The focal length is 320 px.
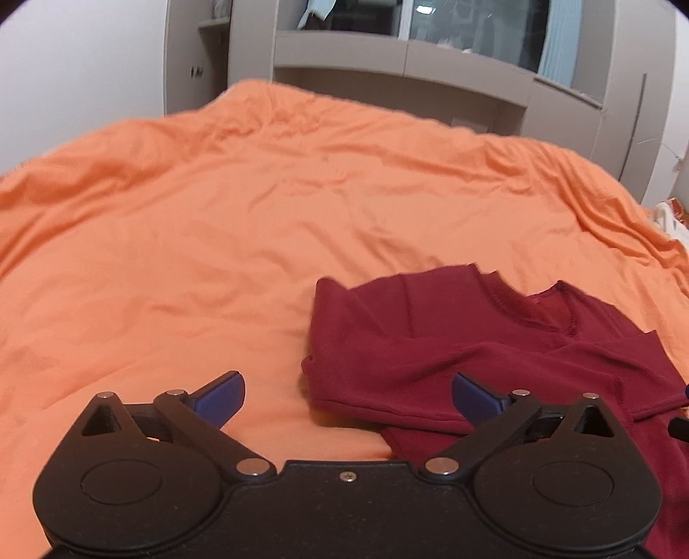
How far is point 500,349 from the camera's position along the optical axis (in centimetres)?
28.2

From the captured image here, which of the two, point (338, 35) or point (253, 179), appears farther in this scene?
point (338, 35)

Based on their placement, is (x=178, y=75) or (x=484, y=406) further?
(x=178, y=75)

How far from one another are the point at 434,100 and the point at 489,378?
1.738 m

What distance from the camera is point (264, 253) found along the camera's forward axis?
1.232ft

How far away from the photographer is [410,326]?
0.327 metres

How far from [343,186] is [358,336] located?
0.406 meters

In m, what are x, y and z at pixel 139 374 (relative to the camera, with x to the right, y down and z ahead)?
(-0.160, 0.060, 0.202)

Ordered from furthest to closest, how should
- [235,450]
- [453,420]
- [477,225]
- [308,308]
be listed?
[477,225], [308,308], [453,420], [235,450]

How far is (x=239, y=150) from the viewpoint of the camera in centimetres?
69.7

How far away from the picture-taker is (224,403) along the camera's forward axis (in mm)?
117

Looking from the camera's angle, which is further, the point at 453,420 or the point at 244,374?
the point at 244,374

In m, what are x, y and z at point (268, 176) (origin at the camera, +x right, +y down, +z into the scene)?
(-0.160, -0.237, 0.596)

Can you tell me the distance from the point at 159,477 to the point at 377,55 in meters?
1.767

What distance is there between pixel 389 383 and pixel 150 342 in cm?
21.1

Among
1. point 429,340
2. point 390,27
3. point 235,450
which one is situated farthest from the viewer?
point 390,27

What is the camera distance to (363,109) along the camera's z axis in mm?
938

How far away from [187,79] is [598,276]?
2102 mm

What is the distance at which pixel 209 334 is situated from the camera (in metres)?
0.280

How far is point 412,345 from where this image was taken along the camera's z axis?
0.285m

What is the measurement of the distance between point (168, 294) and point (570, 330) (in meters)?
0.476

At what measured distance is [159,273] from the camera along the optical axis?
32.4cm

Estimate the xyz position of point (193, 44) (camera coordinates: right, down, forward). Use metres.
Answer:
(-0.917, -1.479, 1.288)
